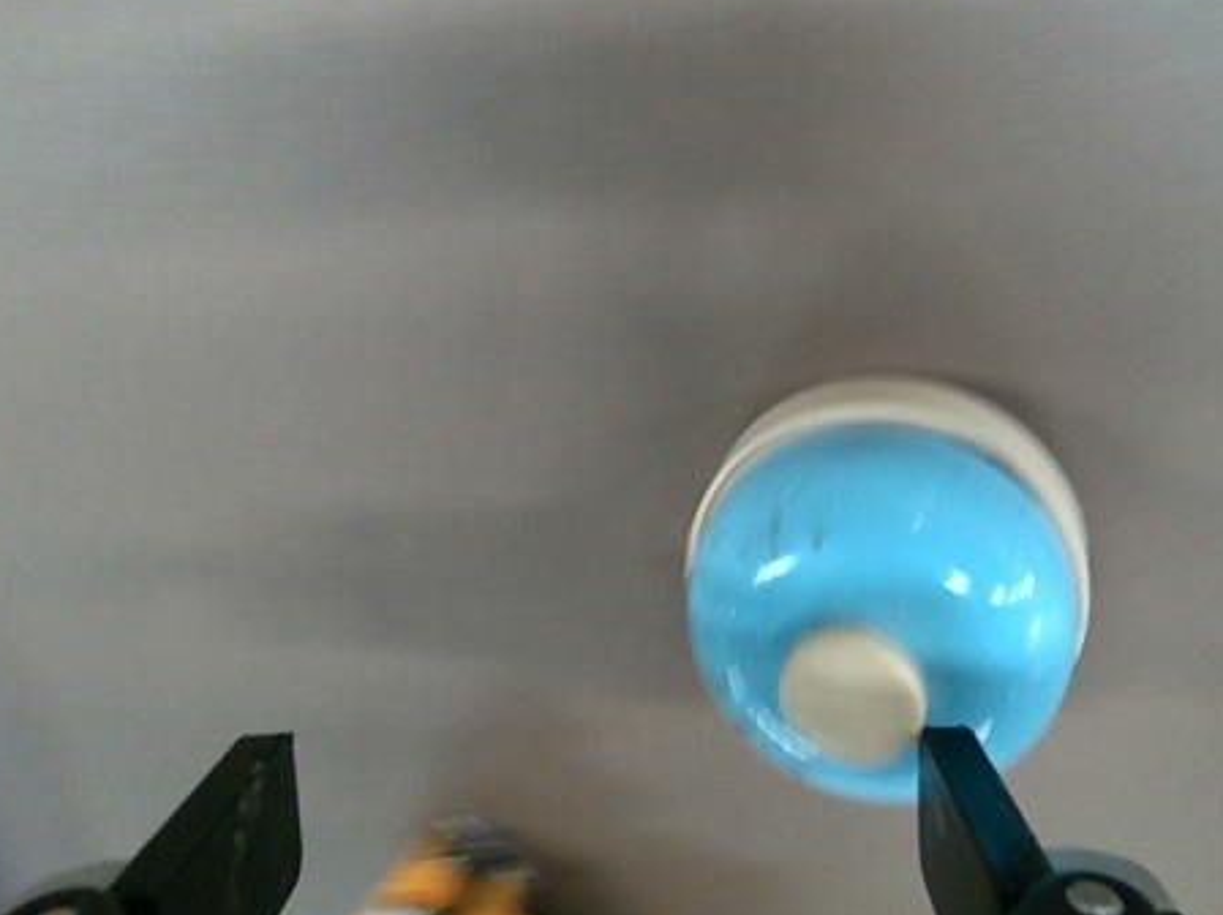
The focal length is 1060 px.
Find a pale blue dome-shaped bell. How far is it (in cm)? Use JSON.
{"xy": [883, 543], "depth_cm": 14.6}
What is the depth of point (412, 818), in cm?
22.8
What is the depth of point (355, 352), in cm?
19.5
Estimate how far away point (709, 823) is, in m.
0.21
